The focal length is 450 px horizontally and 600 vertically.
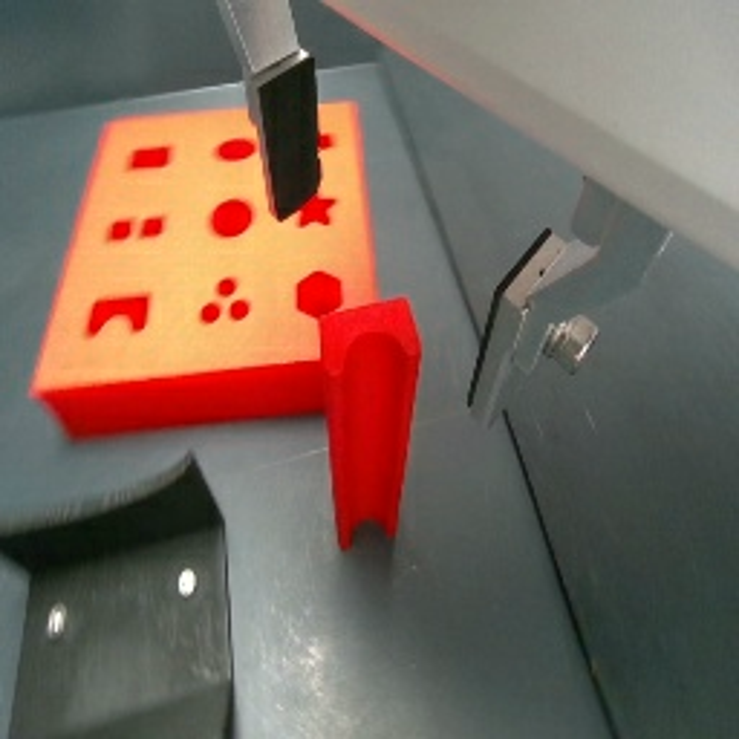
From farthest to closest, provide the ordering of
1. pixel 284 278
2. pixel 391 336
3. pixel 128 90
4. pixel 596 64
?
1. pixel 128 90
2. pixel 284 278
3. pixel 391 336
4. pixel 596 64

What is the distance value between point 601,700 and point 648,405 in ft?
0.43

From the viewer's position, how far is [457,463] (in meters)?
0.32

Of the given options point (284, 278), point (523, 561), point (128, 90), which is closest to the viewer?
point (523, 561)

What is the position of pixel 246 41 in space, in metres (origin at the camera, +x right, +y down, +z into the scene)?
(-0.030, -0.064, 0.117)

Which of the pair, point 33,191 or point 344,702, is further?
point 33,191

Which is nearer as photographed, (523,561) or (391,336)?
(391,336)

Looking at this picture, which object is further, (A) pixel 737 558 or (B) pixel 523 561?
(B) pixel 523 561

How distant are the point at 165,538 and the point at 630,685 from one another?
0.28 metres

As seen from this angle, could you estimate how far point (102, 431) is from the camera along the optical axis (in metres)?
0.33

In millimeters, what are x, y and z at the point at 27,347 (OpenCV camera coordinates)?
(-272, -13, 364)

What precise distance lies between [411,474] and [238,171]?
0.24 m

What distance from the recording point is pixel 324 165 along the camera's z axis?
38.9 cm

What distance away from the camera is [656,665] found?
236 millimetres

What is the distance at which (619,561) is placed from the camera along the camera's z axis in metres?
0.26

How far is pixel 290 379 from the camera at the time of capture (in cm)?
31.0

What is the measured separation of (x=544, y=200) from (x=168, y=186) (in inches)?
11.96

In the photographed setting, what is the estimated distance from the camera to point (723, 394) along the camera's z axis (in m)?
0.24

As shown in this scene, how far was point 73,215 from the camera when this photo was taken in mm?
434

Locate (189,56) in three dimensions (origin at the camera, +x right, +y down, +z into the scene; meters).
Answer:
(-0.197, -0.270, 0.513)

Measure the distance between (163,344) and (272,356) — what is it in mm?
75

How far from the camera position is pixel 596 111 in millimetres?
65

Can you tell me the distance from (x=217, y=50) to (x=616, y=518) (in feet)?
1.74
